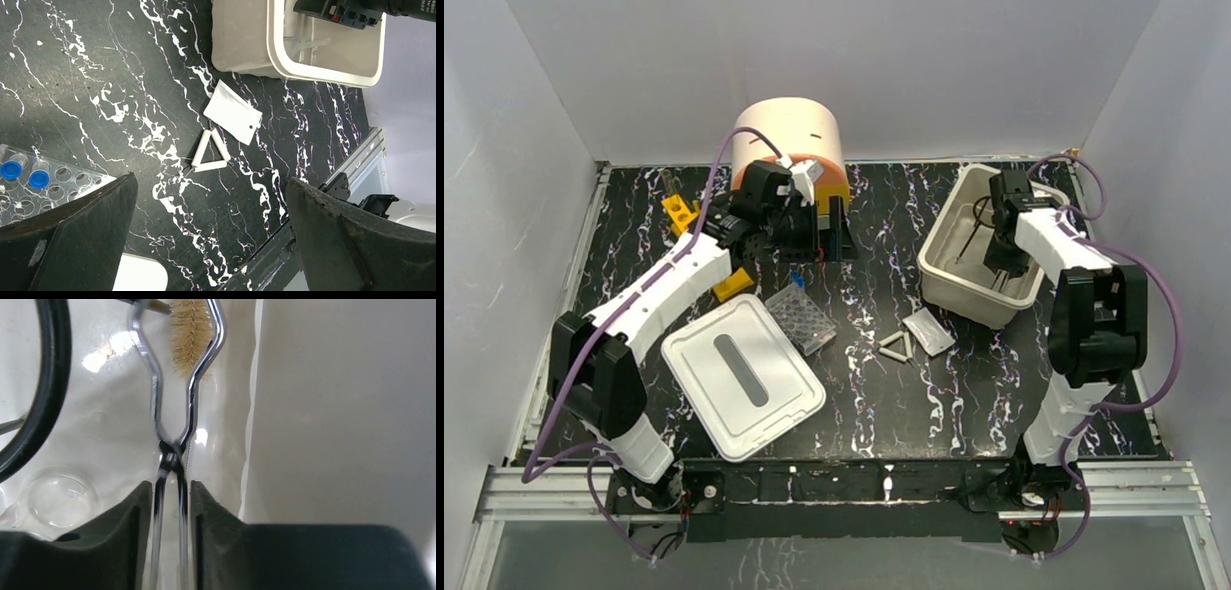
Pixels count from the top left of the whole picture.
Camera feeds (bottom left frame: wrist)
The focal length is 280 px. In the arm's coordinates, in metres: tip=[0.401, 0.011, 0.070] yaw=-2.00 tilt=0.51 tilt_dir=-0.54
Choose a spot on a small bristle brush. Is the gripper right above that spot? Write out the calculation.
Small bristle brush: at (192, 330)
Going straight down, the gripper lands at: (168, 453)
Offset right in the image: about 0.016 m
Offset up in the image: about 0.080 m
Image right, in the arm's axes = (cos(yaw), sin(yaw)) = (cos(-2.00), sin(-2.00)) = (-0.416, -0.909)
Image up, in the arm's axes = (-sin(yaw), cos(yaw)) = (0.909, -0.416)
Move = offset right * image right + offset up * image up = 0.016 * (-0.416, -0.909) + 0.080 * (0.909, -0.416) = (0.066, -0.048) m
Target = tip + move = (0.401, 0.011) + (0.066, -0.048) = (0.467, -0.037) m
Length of the move = sqrt(0.066^2 + (-0.048)^2) = 0.082 m
Lined up (within 0.02 m)? 0.082 >= 0.02, so no
